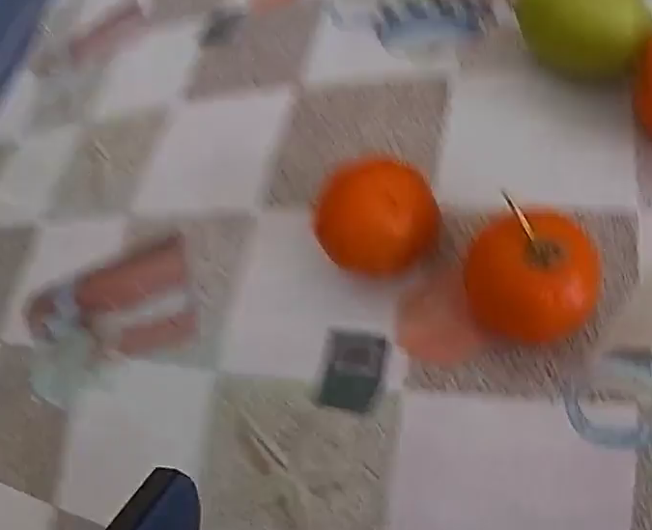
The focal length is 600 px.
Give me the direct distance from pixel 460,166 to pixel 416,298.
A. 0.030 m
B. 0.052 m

B

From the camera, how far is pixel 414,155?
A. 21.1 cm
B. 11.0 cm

A

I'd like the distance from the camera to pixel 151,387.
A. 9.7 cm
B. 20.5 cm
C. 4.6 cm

B

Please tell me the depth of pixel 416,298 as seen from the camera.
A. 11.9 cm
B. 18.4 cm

B

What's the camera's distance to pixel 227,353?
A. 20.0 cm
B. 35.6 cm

A

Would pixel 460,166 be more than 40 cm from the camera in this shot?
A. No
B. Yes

A

